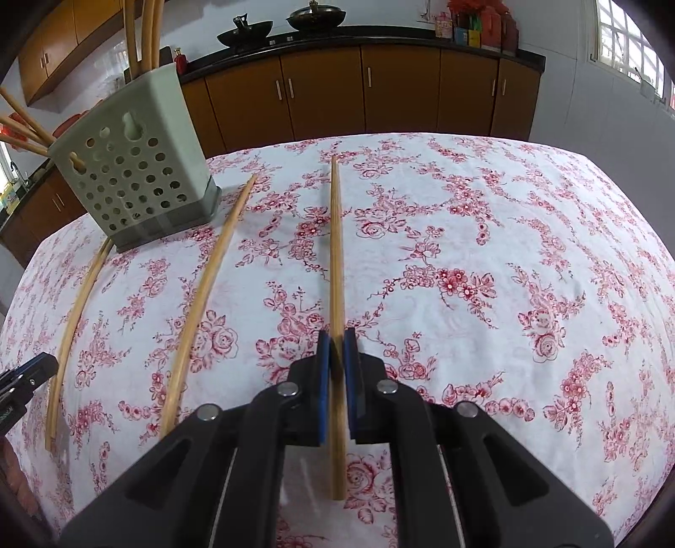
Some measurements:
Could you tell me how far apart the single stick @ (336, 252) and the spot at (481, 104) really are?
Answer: 157.1 cm.
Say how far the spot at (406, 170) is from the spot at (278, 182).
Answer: 12.6 cm.
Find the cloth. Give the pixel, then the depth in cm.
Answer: (506, 252), 15.9 cm
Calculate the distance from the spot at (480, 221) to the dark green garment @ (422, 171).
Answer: Not in this picture.
